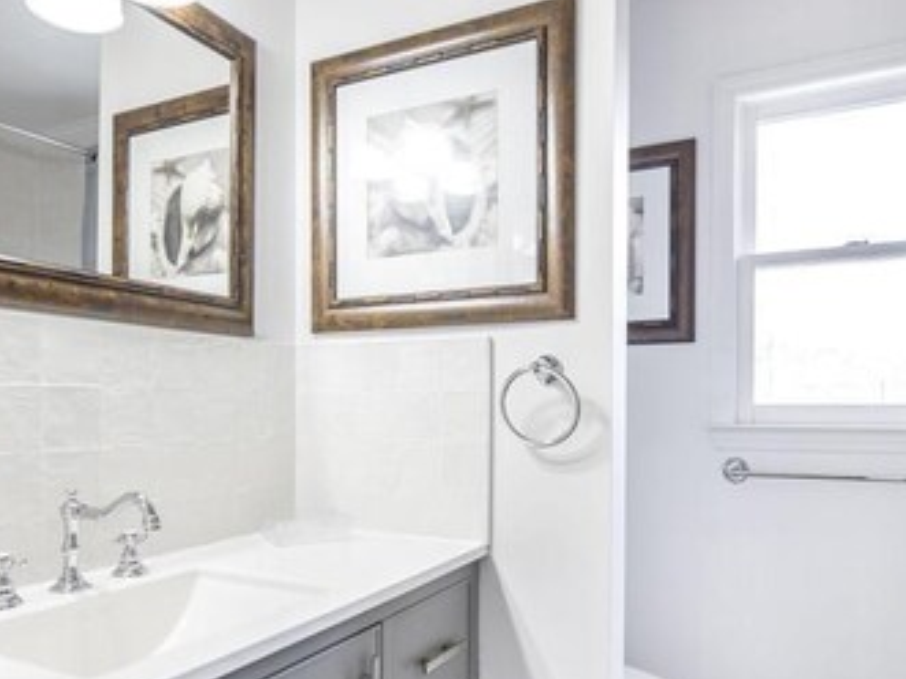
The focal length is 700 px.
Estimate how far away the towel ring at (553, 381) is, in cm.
140.5
